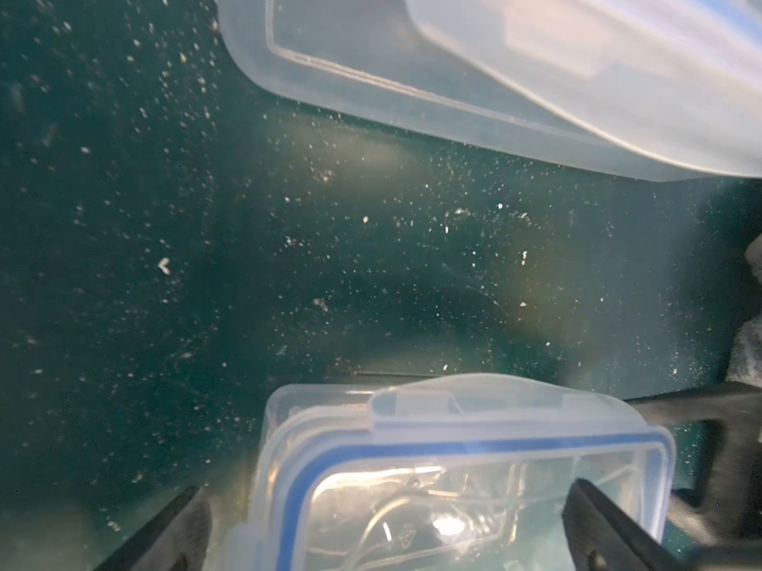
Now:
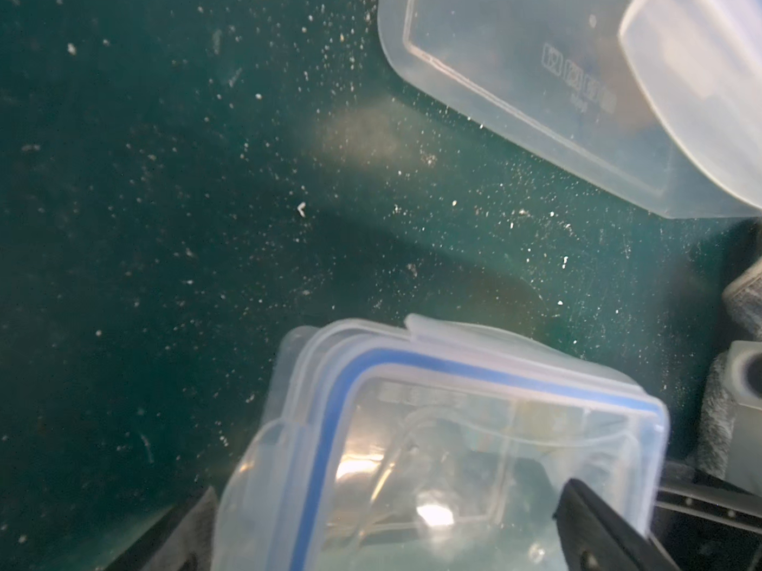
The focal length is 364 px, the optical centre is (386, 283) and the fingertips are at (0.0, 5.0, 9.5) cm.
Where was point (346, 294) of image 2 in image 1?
[239, 348]
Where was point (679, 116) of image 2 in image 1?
[572, 100]
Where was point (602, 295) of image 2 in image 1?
[579, 285]
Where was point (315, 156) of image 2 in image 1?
[171, 202]
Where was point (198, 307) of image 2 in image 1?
[54, 395]
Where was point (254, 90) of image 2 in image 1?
[78, 143]
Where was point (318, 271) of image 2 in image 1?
[198, 329]
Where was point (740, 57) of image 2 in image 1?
[616, 19]
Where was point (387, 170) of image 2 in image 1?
[270, 200]
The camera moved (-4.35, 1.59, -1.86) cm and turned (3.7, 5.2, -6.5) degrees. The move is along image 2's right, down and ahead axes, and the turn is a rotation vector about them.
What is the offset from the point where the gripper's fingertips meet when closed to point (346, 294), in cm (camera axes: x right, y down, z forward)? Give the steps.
Match in image 1: (239, 348)
Lens distortion: small
With the camera's turn undone = (239, 348) rotated by (-3.7, -5.2, 6.5) degrees = (189, 356)
Disparity in x = 189 - 346 = -157 px
Pixels from centre = 189 - 386 = -197 px
Depth = (focal length · move right - pixels from centre · move ahead) / disparity = (364 · (-4.35) - (-197) · (-1.86)) / (-157) = (-1583.4 - 366.42) / (-157) = -1949.82 / (-157) = 12.4 cm
Right of the camera = (x - centre x) · depth / focal length = (346 - 386) · 12.4 / 364 = -1.4 cm
Down from the camera = (y - centre y) · depth / focal length = (294 - 283) · 12.4 / 364 = 0.4 cm
From the fingertips = (right, down, depth) - fingertips = (-1.4, 0.4, 12.4) - (0.0, 5.0, 9.5) = (-1.4, -4.6, 2.9) cm
Between the fingers? no
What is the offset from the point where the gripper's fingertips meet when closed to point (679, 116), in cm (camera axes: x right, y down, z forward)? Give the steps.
Match in image 1: (572, 100)
Lens distortion: small
With the camera's turn undone = (572, 100) rotated by (-3.7, -5.2, 6.5) degrees = (544, 154)
Disparity in x = 544 - 679 = -135 px
Pixels from centre = 544 - 386 = 158 px
Depth = (focal length · move right - pixels from centre · move ahead) / disparity = (364 · (-4.35) - 158 · (-1.86)) / (-135) = (-1583.4 - (-293.88)) / (-135) = -1289.52 / (-135) = 9.6 cm
Right of the camera ≈ 7.7 cm
Down from the camera ≈ -4.1 cm
From the fingertips = (right, down, depth) - fingertips = (7.7, -4.1, 9.6) - (0.0, 5.0, 9.5) = (7.7, -9.1, 0.1) cm
Between the fingers? no
